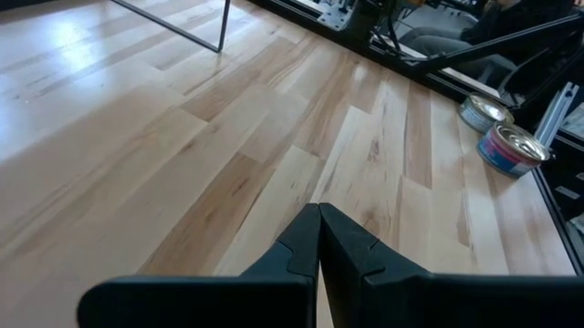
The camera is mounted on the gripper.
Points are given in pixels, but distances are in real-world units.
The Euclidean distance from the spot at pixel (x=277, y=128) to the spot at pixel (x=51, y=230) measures 22.9 cm.
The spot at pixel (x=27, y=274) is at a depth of 17.9 cm.
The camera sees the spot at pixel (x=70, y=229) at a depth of 20.4 cm.
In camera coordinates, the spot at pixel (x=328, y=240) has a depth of 8.4 cm.
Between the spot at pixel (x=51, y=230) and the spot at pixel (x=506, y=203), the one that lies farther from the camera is the spot at pixel (x=506, y=203).
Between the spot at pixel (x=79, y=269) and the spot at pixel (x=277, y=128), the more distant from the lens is the spot at pixel (x=277, y=128).
